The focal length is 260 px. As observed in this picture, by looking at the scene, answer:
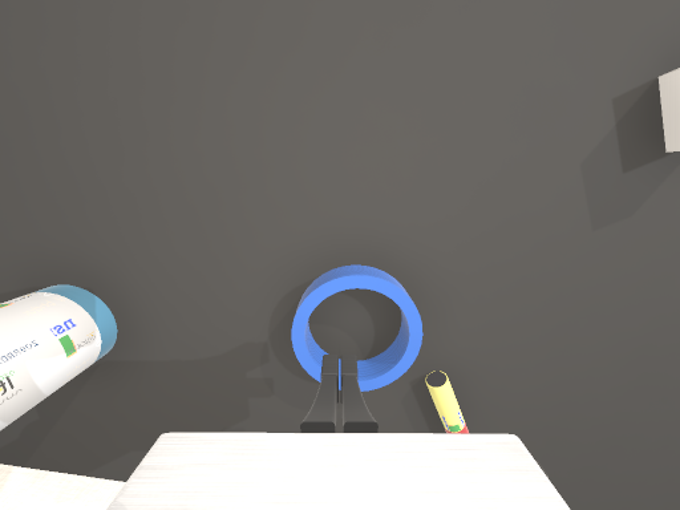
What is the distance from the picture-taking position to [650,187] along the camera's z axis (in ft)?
0.61

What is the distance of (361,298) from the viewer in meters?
0.21

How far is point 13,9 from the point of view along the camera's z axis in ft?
0.52

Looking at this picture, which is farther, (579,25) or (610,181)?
(610,181)

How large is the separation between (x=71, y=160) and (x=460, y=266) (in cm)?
28.8

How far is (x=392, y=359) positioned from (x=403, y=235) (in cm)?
9.6

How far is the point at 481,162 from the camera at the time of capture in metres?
0.18

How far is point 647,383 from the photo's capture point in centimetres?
23.0

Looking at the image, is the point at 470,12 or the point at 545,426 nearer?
the point at 470,12

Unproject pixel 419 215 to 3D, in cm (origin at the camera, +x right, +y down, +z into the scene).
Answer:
(5.8, -2.9, 19.1)

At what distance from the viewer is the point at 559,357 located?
22.3cm

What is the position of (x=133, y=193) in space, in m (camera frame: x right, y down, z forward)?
(-0.147, -0.044, 0.186)

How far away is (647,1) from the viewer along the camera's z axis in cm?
15.9

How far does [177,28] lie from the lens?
0.16 m

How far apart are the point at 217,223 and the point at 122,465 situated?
0.26 metres

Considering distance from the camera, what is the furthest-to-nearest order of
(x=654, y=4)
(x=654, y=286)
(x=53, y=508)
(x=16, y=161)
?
1. (x=53, y=508)
2. (x=654, y=286)
3. (x=16, y=161)
4. (x=654, y=4)

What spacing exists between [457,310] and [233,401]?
209 millimetres
